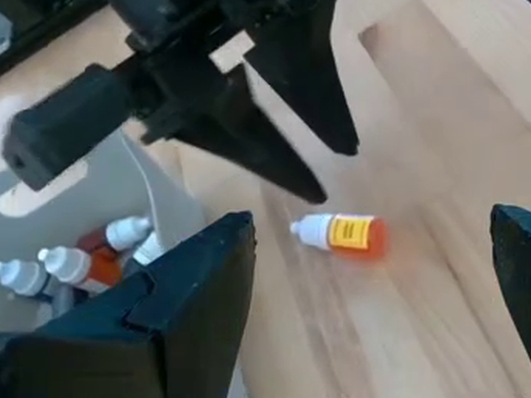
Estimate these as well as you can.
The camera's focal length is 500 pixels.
**Question:** Should the hand be moved left or right to match up with the white cap located at (22, 275)?
1: right
2: left
**Answer:** 2: left

**Question:** How much more must the gripper move forward for its fingers to be level with the white cap located at (22, 275)?
1: 366 millimeters
2: 610 millimeters
3: 219 millimeters
4: 131 millimeters
**Answer:** 4: 131 millimeters

**Question:** Does the extended centerline of the gripper come within 30 millimeters of the bottle located at (352, 235)?
1: No
2: Yes
**Answer:** 1: No

**Question:** Along the gripper frame's vertical axis, how far is the white cap located at (22, 275) from where the gripper points?
1: down: 110 millimeters
2: up: 110 millimeters
**Answer:** 1: down: 110 millimeters

